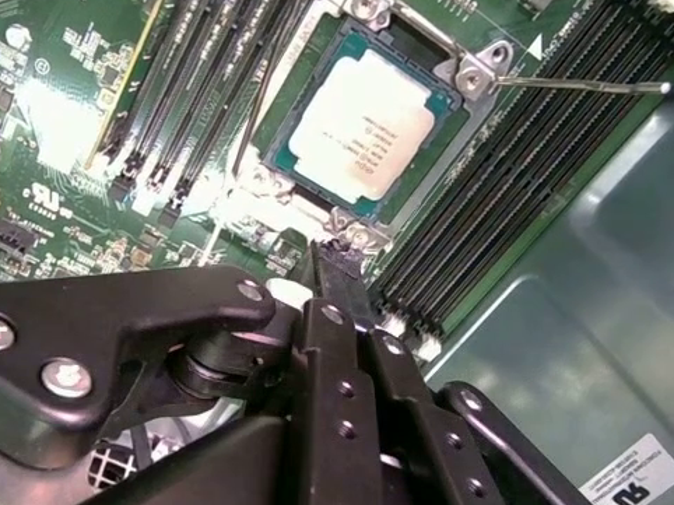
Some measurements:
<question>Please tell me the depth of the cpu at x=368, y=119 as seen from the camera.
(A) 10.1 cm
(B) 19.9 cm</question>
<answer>(B) 19.9 cm</answer>
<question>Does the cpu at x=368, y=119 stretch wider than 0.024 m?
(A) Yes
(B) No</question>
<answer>(A) Yes</answer>
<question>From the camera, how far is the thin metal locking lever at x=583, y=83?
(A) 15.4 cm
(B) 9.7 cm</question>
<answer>(A) 15.4 cm</answer>
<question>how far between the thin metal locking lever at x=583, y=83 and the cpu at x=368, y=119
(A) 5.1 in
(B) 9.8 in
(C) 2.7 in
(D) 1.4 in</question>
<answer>(C) 2.7 in</answer>
